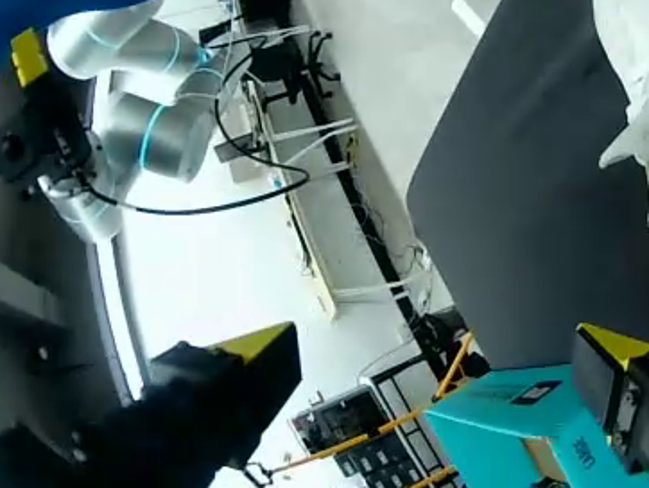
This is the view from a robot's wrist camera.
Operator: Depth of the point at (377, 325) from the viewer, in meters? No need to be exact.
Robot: Its depth is about 3.14 m.
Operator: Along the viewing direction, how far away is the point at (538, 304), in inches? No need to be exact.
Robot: That's 18 in.
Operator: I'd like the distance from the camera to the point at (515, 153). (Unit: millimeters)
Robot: That's 394 mm.
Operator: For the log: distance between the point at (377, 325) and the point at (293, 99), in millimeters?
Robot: Looks like 2106 mm.
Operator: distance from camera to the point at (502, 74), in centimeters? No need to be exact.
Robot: Close to 36 cm.
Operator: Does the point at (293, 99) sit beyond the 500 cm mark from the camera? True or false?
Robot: False
